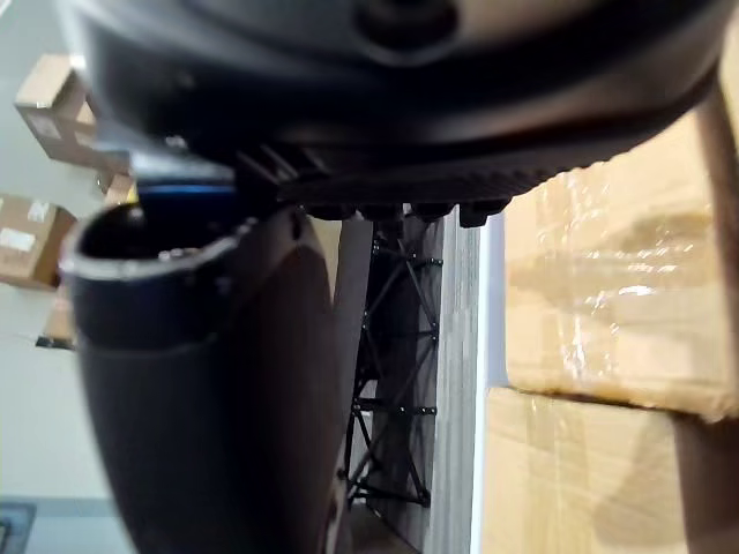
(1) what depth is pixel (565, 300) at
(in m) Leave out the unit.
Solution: 0.249
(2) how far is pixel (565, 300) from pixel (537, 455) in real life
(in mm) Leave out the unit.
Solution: 110
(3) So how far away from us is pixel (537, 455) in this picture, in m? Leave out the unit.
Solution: 0.243
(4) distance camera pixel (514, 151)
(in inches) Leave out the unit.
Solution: 2.3
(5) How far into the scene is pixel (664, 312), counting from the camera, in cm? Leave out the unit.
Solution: 19.2
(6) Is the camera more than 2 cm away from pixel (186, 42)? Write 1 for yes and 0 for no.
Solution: 1
